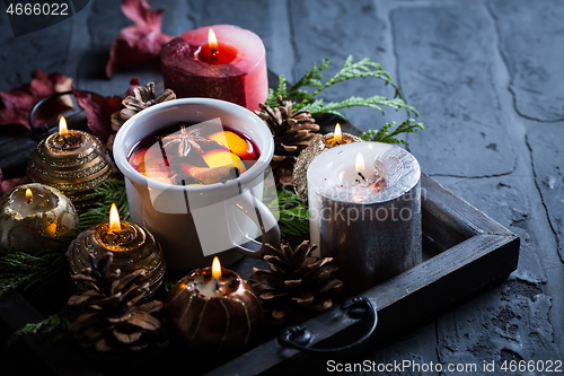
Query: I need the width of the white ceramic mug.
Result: 3.6 inches.
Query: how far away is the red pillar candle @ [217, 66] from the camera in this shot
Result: 25.4 inches.
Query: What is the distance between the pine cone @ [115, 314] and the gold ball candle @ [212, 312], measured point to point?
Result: 2.2 inches.
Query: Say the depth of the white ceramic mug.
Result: 21.3 inches.
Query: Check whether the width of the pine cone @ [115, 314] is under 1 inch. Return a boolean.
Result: False
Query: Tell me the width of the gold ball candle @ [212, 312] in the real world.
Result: 2.1 inches.
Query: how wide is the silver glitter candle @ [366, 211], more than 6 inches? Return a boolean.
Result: False
